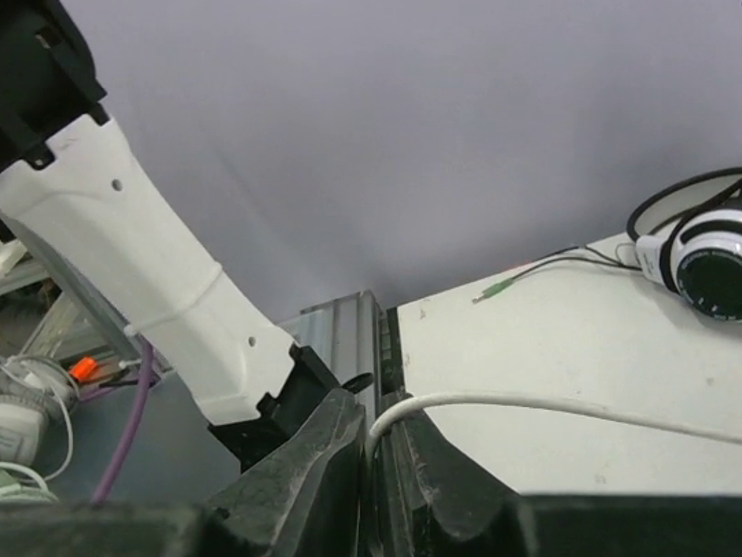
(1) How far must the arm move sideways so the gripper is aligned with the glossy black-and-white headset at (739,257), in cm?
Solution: right by 26.4
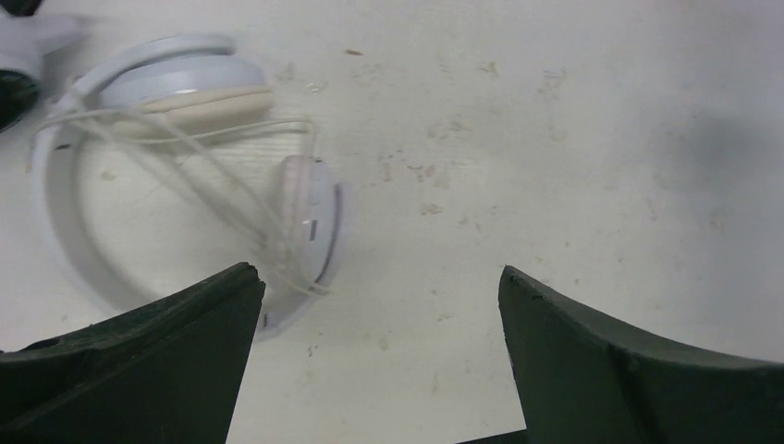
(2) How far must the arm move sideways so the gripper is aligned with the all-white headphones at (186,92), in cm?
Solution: left by 10.3
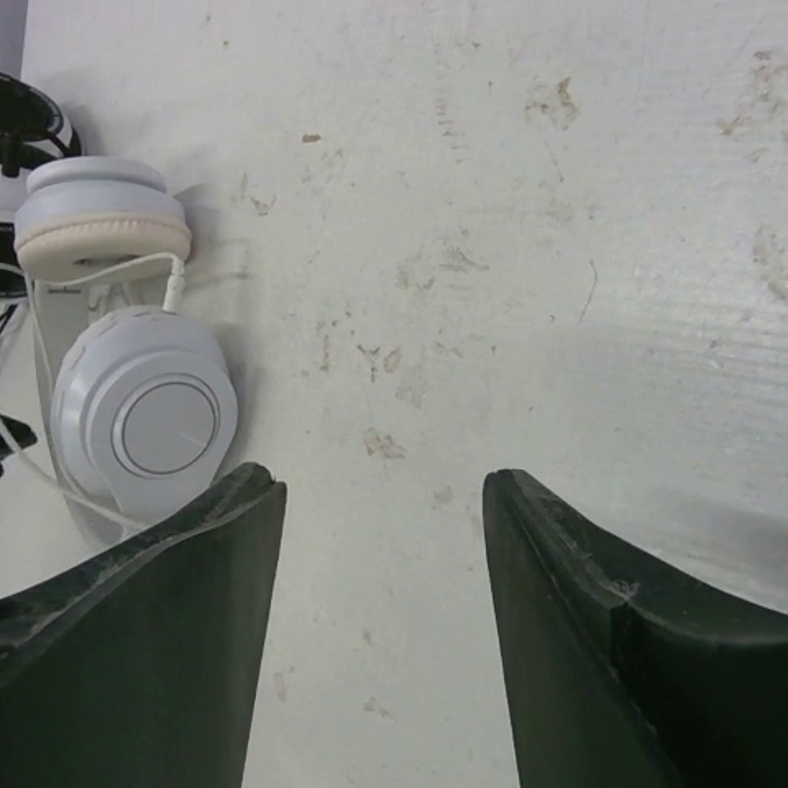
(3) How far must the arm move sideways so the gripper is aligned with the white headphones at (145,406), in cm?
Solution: left by 10.6
